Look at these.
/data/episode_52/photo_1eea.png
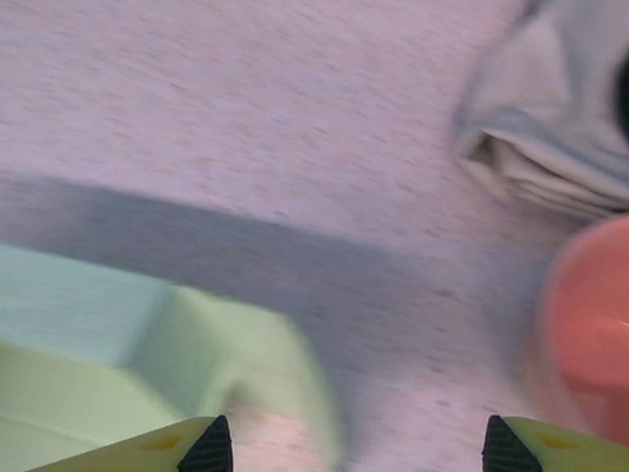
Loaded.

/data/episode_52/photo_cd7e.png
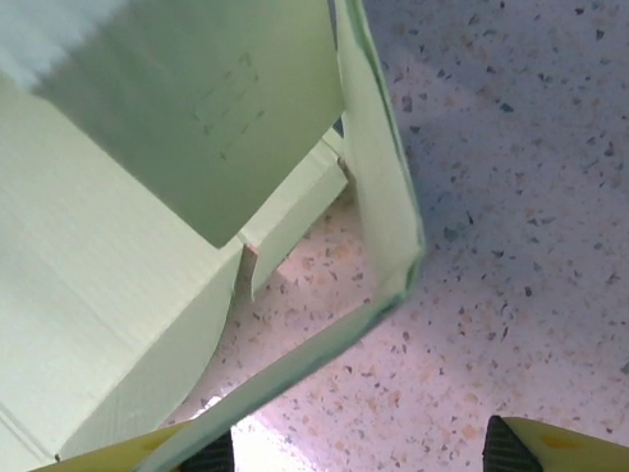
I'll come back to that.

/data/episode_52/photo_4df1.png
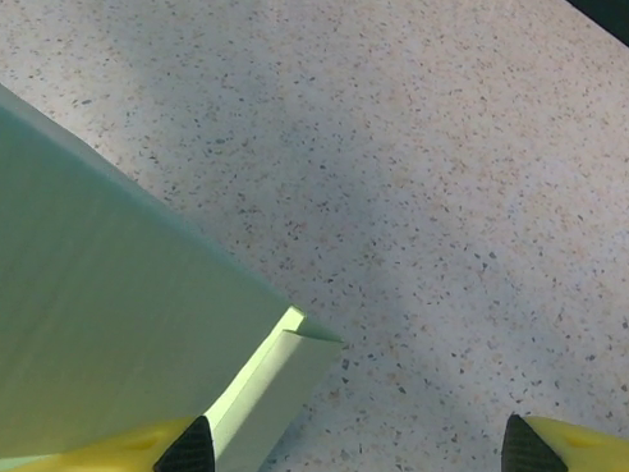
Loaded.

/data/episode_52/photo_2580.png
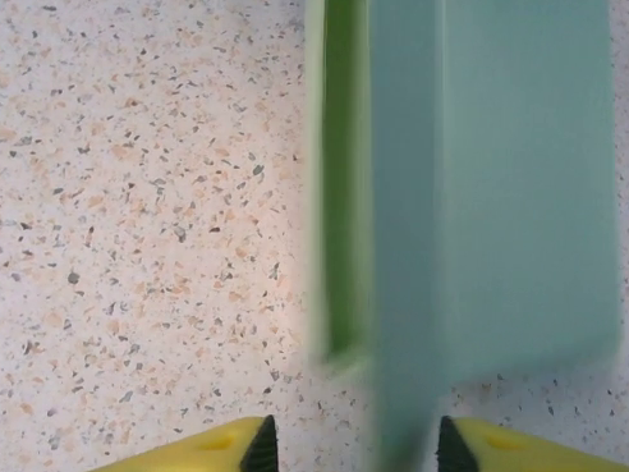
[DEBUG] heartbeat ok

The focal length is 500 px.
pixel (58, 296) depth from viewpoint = 16.4 cm.
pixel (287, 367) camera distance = 17.4 cm.
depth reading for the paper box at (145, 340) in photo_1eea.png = 17.1 cm.
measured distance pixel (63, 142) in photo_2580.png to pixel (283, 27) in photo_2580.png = 10.1 cm.
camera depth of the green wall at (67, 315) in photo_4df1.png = 7.1 cm.
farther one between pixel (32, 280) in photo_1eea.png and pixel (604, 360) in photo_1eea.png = Pixel (604, 360) in photo_1eea.png.
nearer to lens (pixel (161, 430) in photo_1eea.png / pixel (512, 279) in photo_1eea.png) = Pixel (161, 430) in photo_1eea.png.
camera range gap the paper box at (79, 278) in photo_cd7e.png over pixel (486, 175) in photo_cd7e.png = 3.2 cm.
